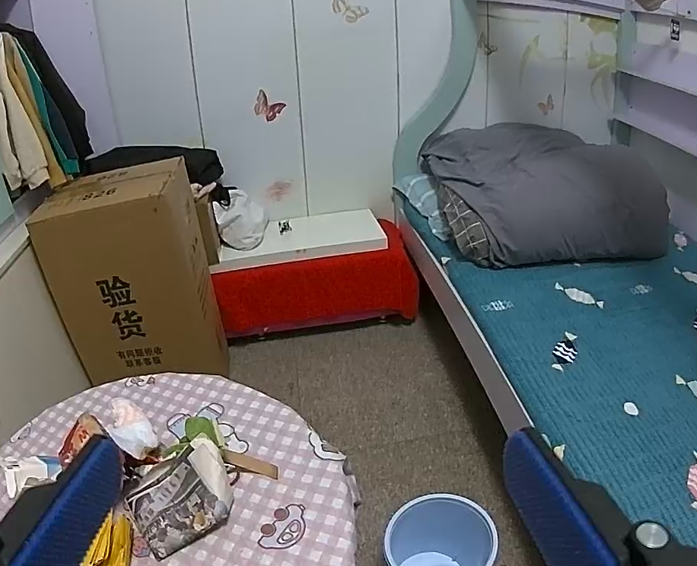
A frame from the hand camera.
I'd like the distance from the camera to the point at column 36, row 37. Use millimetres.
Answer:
1250 mm
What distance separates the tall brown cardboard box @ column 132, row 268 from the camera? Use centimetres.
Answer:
122.1 cm
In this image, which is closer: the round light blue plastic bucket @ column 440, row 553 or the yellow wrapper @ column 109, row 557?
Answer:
the yellow wrapper
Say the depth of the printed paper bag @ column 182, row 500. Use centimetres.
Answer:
48.9 cm
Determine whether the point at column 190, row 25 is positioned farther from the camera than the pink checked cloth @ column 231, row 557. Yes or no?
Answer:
yes
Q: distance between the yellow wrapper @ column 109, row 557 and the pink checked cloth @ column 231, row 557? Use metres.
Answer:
0.139 m
